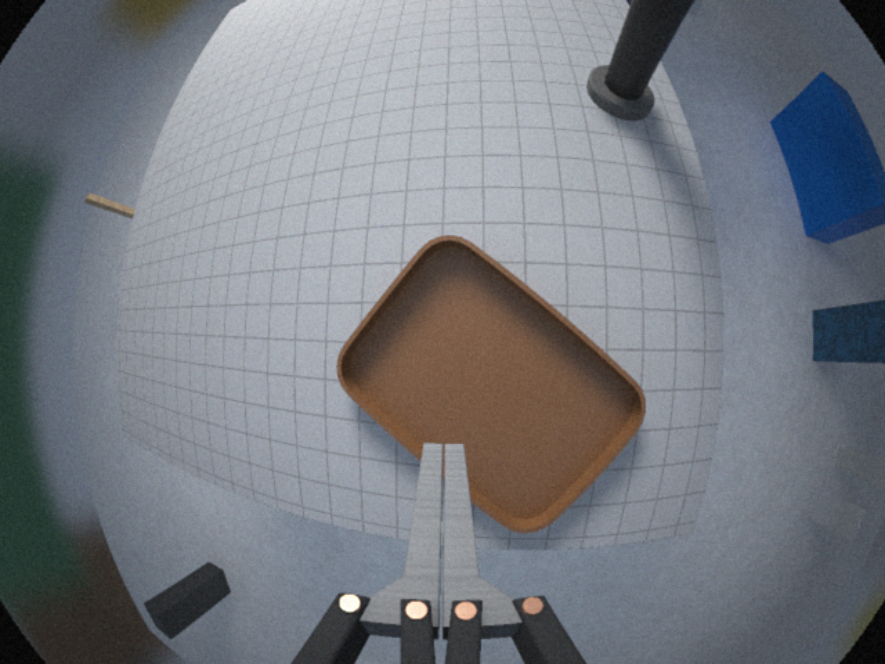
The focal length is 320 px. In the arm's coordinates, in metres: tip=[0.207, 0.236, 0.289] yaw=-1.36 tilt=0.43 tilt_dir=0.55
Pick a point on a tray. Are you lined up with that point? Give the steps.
Tray: at (491, 383)
Spot straight below the gripper: (474, 389)
Error right in the image ≈ 0.016 m
Error up in the image ≈ 0.006 m
Image right, in the arm's axes = (cos(yaw), sin(yaw)) = (cos(-1.36), sin(-1.36)) = (0.209, -0.978)
Image up, in the arm's axes = (-sin(yaw), cos(yaw)) = (0.978, 0.209)
Move = error right × image right + error up × image up = 0.016 × (0.209, -0.978) + 0.006 × (0.978, 0.209) = (0.009, -0.014) m
New position = tip + move = (0.207, 0.236) + (0.009, -0.014) = (0.216, 0.222) m
Length of the move = √(0.009² + (-0.014)²) = 0.017 m
Lined up (within 0.02 m)? 0.017 < 0.02, so yes
